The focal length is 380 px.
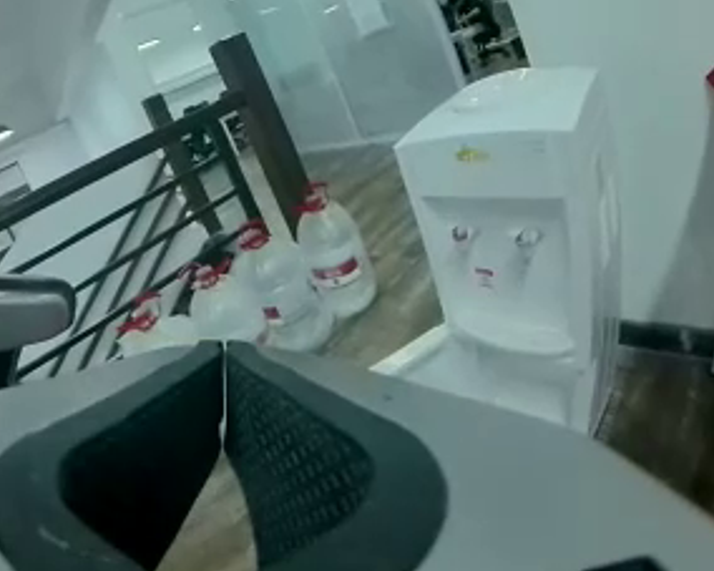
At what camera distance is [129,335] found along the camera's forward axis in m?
1.13

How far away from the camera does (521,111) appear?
0.55 metres

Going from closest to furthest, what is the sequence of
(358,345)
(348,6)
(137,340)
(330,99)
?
1. (137,340)
2. (358,345)
3. (348,6)
4. (330,99)

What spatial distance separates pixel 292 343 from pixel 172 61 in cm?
362.2

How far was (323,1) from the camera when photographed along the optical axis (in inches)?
116.85

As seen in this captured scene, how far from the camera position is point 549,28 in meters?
0.73

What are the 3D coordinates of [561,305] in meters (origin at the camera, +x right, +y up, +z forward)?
(0.355, -0.048, 0.691)

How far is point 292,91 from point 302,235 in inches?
123.01

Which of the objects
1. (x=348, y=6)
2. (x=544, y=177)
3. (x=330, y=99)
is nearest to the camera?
(x=544, y=177)

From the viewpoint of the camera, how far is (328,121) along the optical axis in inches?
157.02

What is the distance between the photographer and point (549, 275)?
0.67 metres

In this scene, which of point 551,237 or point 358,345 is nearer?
point 551,237

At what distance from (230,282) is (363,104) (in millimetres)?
2957

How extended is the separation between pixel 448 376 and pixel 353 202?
6.452ft

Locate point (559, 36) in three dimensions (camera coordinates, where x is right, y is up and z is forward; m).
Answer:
(0.490, 0.496, 0.734)

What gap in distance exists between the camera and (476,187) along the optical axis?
2.005 ft

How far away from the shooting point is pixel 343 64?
338.1 cm

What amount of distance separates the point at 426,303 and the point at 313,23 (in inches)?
121.69

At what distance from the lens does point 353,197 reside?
9.360ft

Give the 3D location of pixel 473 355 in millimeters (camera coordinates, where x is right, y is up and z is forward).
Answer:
(255, -156, 897)

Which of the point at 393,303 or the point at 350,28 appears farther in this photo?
the point at 350,28

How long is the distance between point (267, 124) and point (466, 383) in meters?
1.34

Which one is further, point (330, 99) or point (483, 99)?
point (330, 99)
